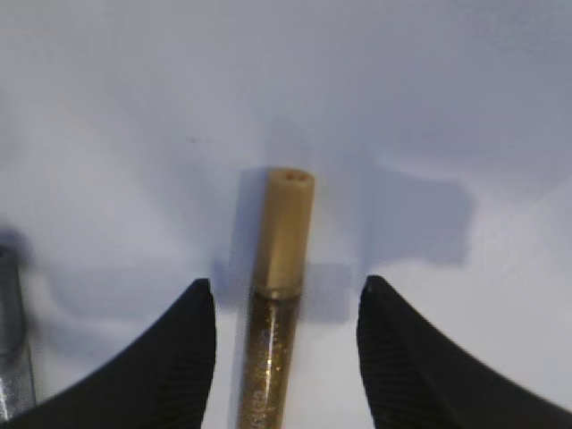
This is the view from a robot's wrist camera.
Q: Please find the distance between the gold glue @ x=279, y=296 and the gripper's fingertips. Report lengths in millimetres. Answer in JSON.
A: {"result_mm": 6}
